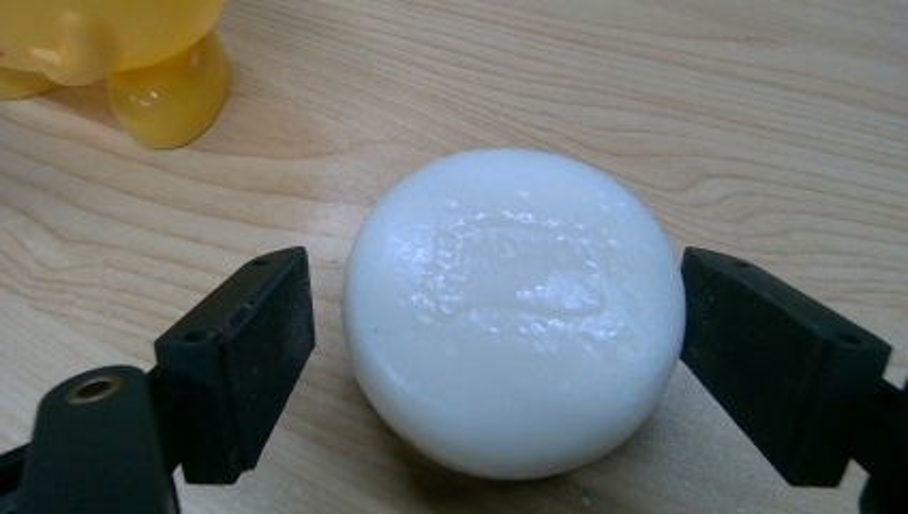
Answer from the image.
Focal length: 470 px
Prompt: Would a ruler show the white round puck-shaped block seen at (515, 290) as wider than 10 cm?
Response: Nope.

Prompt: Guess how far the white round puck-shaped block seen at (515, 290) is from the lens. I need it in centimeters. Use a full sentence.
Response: The camera sees the white round puck-shaped block seen at (515, 290) at a depth of 7.3 cm.

